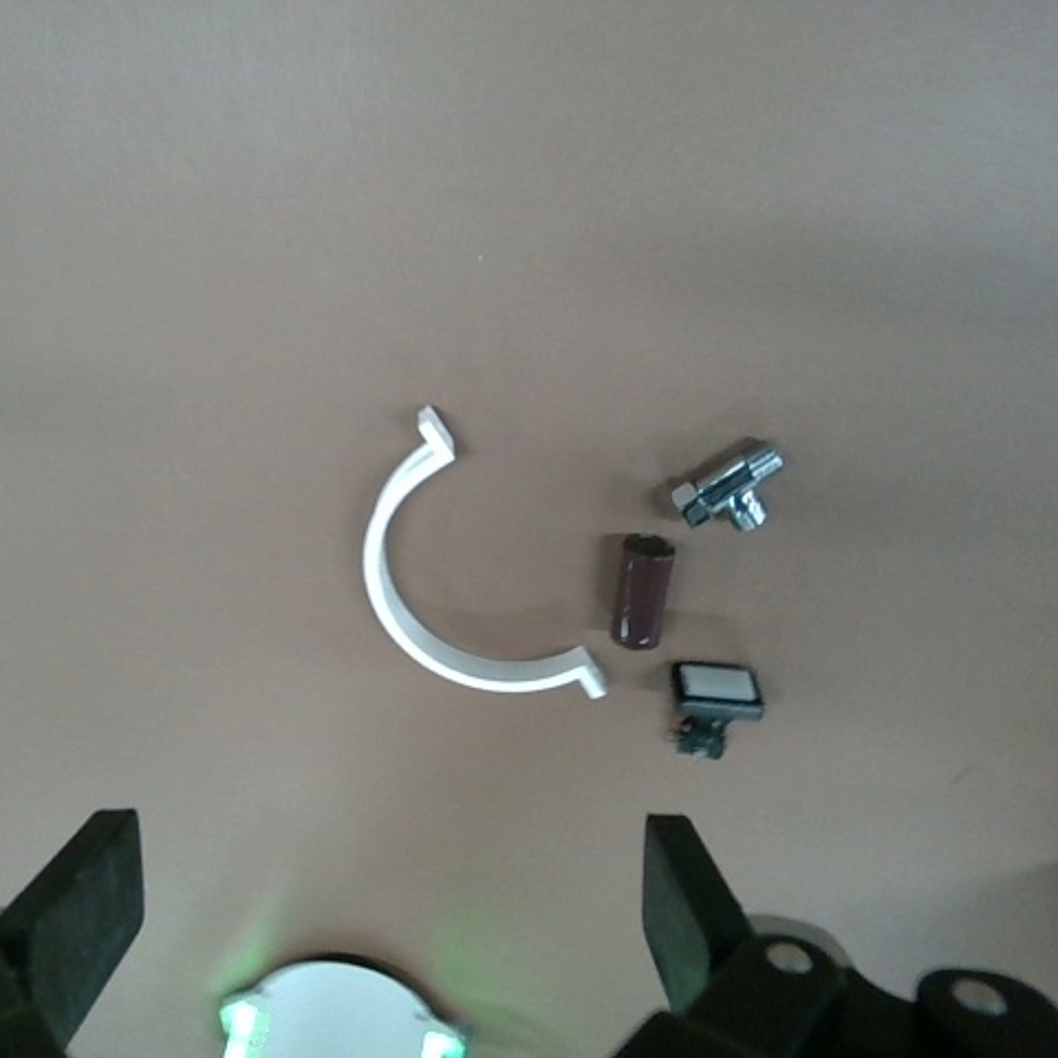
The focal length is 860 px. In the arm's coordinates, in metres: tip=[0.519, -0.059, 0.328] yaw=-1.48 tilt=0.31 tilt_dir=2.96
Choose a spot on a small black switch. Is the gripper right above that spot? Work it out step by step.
Small black switch: pixel (715, 699)
Where the gripper would land: (476, 423)
Offset right in the image ≈ 0.139 m
Offset up in the image ≈ -0.158 m
Image right, in the arm's axes = (cos(yaw), sin(yaw)) = (cos(-1.48), sin(-1.48)) = (0.091, -0.996)
Image up, in the arm's axes = (-sin(yaw), cos(yaw)) = (0.996, 0.091)
Move = offset right × image right + offset up × image up = 0.139 × (0.091, -0.996) + (-0.158) × (0.996, 0.091) = (-0.145, -0.153) m
New position = tip + move = (0.519, -0.059) + (-0.145, -0.153) = (0.374, -0.212) m
Distance to move = √((-0.145)² + (-0.153)²) = 0.211 m
Lined up (within 0.02 m)? 0.211 ≥ 0.02, so no
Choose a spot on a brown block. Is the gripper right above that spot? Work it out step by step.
Brown block: pixel (640, 591)
Where the gripper would land: (476, 423)
Offset right in the image ≈ 0.091 m
Offset up in the image ≈ -0.090 m
Image right, in the arm's axes = (cos(yaw), sin(yaw)) = (cos(-1.48), sin(-1.48)) = (0.091, -0.996)
Image up, in the arm's axes = (-sin(yaw), cos(yaw)) = (0.996, 0.091)
Move = offset right × image right + offset up × image up = 0.091 × (0.091, -0.996) + (-0.090) × (0.996, 0.091) = (-0.081, -0.099) m
New position = tip + move = (0.519, -0.059) + (-0.081, -0.099) = (0.438, -0.158) m
Distance to move = √((-0.081)² + (-0.099)²) = 0.128 m
Lined up (within 0.02 m)? 0.128 ≥ 0.02, so no
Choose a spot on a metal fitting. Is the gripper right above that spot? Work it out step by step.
Metal fitting: pixel (724, 483)
Where the gripper would land: (476, 423)
Offset right in the image ≈ 0.132 m
Offset up in the image ≈ -0.028 m
Image right, in the arm's axes = (cos(yaw), sin(yaw)) = (cos(-1.48), sin(-1.48)) = (0.091, -0.996)
Image up, in the arm's axes = (-sin(yaw), cos(yaw)) = (0.996, 0.091)
Move = offset right × image right + offset up × image up = 0.132 × (0.091, -0.996) + (-0.028) × (0.996, 0.091) = (-0.016, -0.134) m
New position = tip + move = (0.519, -0.059) + (-0.016, -0.134) = (0.503, -0.193) m
Distance to move = √((-0.016)² + (-0.134)²) = 0.135 m
Lined up (within 0.02 m)? 0.135 ≥ 0.02, so no
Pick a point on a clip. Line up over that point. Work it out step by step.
Clip: pixel (402, 618)
Where the gripper would land: (476, 423)
Offset right in the image ≈ -0.045 m
Offset up in the image ≈ -0.116 m
Image right, in the arm's axes = (cos(yaw), sin(yaw)) = (cos(-1.48), sin(-1.48)) = (0.091, -0.996)
Image up, in the arm's axes = (-sin(yaw), cos(yaw)) = (0.996, 0.091)
Move = offset right × image right + offset up × image up = -0.045 × (0.091, -0.996) + (-0.116) × (0.996, 0.091) = (-0.120, 0.034) m
New position = tip + move = (0.519, -0.059) + (-0.120, 0.034) = (0.399, -0.025) m
Distance to move = √((-0.120)² + 0.034²) = 0.125 m
Lined up to begin with (within 0.02 m)? 0.125 ≥ 0.02, so no
